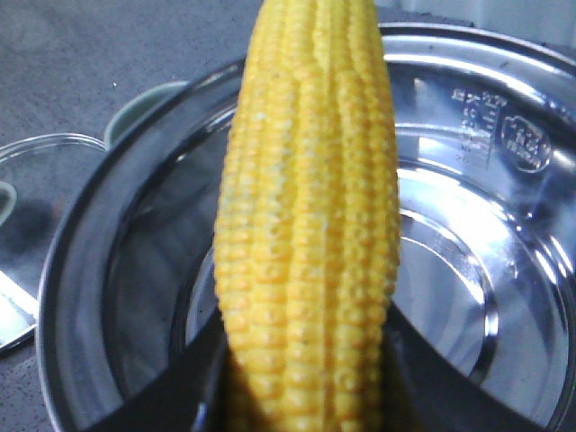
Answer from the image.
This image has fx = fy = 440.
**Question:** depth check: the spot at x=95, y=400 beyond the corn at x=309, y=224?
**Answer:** Yep.

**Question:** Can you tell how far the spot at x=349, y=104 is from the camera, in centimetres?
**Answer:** 9.5 cm.

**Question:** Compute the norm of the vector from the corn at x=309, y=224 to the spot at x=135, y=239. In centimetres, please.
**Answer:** 13.7 cm.

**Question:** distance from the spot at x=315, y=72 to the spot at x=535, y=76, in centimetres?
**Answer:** 15.0 cm.

